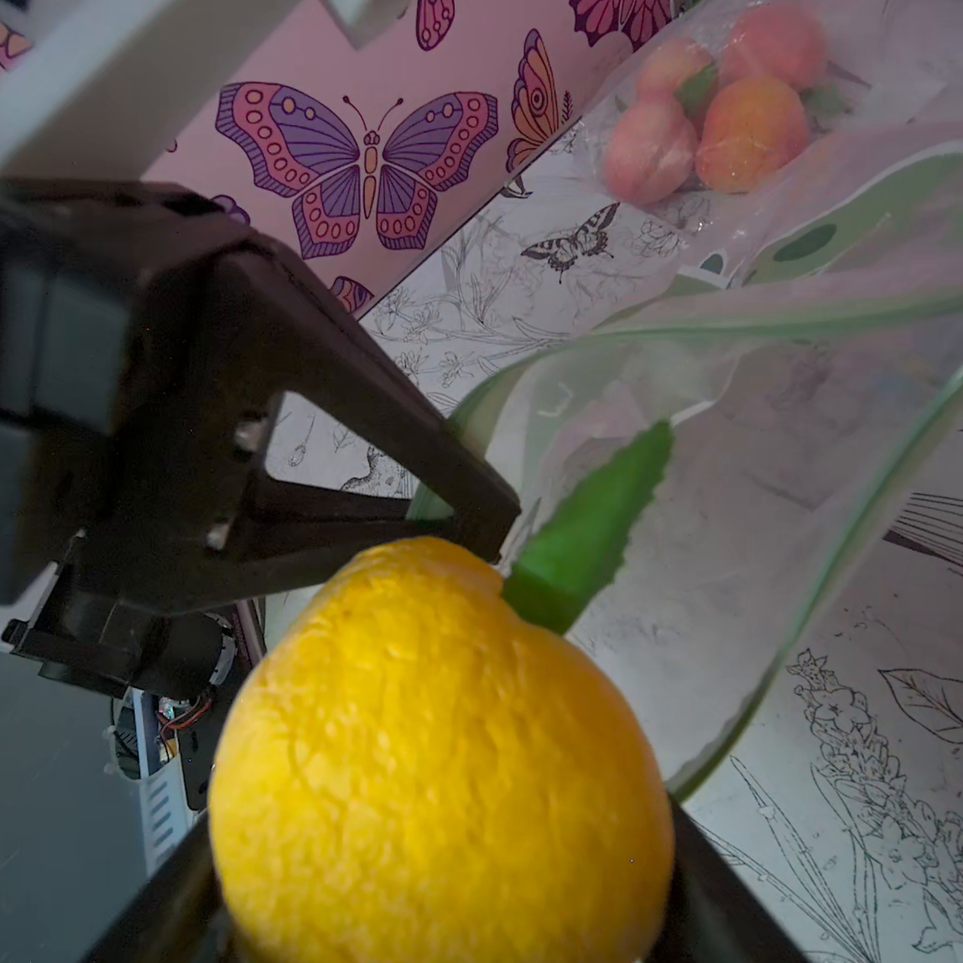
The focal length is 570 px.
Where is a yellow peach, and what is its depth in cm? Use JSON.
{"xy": [434, 767], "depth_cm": 6.7}
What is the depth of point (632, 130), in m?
0.434
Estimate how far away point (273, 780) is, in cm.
6.9
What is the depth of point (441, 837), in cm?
6.5
